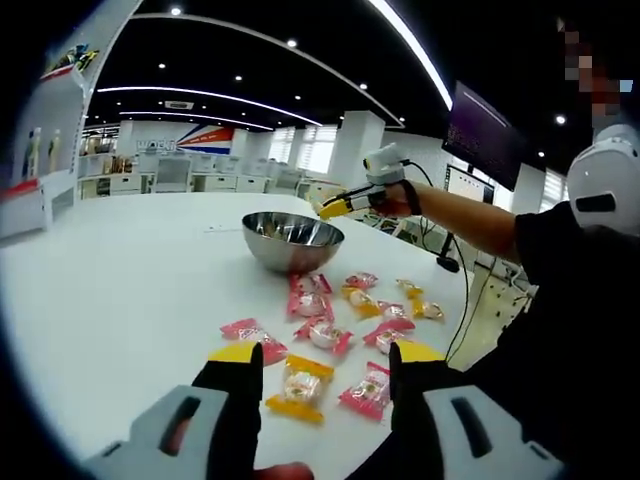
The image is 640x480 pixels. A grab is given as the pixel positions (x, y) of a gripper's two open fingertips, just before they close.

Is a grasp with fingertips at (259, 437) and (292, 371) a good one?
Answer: No

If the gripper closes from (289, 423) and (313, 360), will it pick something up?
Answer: Yes

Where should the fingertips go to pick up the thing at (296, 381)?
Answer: [[297, 424], [308, 358]]

